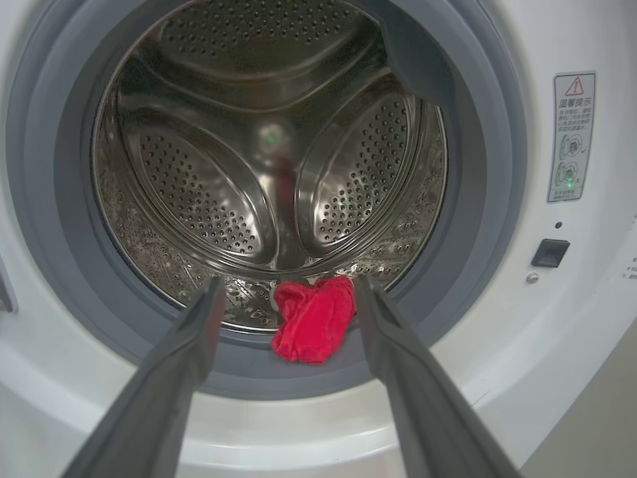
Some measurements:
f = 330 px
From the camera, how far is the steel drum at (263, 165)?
0.55 meters

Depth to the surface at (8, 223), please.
0.18 meters

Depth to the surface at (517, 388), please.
0.29 meters

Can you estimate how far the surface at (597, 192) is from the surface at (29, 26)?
0.35 meters

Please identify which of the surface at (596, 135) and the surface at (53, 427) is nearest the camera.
the surface at (596, 135)

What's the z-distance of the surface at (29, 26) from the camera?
0.14 meters

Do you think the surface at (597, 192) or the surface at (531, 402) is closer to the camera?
the surface at (597, 192)

